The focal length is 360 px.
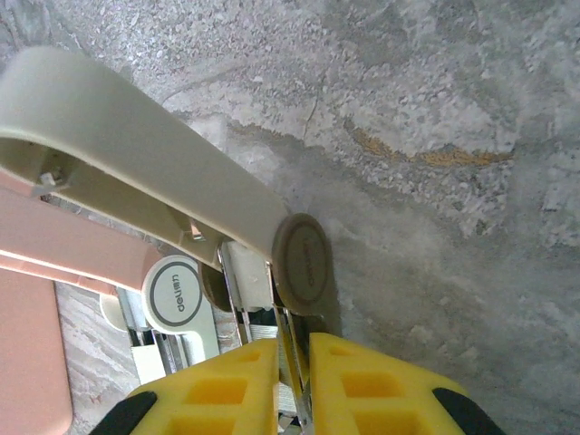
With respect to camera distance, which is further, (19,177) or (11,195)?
(11,195)

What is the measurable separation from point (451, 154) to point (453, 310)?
0.037 meters

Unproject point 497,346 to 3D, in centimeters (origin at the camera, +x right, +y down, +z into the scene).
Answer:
(4.7, 3.0, 8.0)

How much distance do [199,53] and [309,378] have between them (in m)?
0.108

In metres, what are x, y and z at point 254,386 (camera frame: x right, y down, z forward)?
(-0.007, 0.031, 0.066)

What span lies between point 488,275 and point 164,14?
0.134 metres

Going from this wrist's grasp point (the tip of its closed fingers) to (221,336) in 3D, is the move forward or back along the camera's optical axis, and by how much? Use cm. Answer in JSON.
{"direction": "forward", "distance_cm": 3.4}

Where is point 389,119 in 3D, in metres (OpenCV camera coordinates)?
(0.025, -0.025, 0.089)

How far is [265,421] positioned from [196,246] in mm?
44

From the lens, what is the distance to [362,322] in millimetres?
98

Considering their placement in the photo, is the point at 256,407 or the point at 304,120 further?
the point at 304,120

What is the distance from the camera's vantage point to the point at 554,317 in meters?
0.074

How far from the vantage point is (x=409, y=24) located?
8.4 centimetres

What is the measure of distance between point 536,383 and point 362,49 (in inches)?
3.48

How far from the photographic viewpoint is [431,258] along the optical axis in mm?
86

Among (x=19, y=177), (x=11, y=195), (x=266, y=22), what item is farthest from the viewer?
(x=266, y=22)

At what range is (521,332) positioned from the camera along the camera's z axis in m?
0.078

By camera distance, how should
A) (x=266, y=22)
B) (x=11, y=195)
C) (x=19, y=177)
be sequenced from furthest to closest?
(x=266, y=22), (x=11, y=195), (x=19, y=177)

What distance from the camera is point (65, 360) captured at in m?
0.195

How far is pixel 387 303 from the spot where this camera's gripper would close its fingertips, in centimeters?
2.8

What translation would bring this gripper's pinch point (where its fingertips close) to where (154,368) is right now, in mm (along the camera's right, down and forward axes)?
(-48, 16, 26)

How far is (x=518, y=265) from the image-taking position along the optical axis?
3.02 inches

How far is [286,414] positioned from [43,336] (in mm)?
157

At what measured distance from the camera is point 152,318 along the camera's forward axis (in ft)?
0.354

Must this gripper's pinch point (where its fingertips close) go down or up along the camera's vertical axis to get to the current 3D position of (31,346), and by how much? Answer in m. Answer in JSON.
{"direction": "down", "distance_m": 0.030}

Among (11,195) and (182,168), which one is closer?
(182,168)

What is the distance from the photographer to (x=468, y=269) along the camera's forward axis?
82mm
